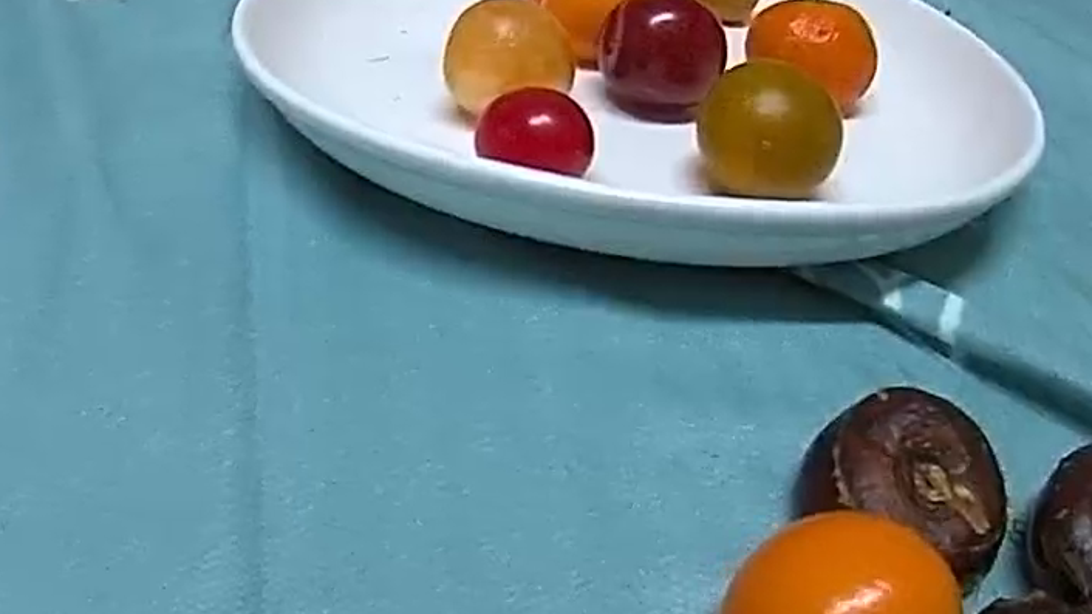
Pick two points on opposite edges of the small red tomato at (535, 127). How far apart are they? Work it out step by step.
Real span ≈ 2.8 cm
Edges: (480, 116), (593, 139)
Span in the image = sqrt((593 - 480)^2 + (139 - 116)^2) = 115 px
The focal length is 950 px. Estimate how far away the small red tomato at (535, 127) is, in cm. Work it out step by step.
Distance from the camera = focal length * real span / span in the image = 950 * 2.8 / 115 = 23.1 cm
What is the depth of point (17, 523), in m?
0.17
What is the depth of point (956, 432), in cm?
16.7
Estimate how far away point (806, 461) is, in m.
0.18
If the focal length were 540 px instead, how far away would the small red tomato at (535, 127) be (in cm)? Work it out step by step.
Distance from the camera = focal length * real span / span in the image = 540 * 2.8 / 115 = 13.1 cm
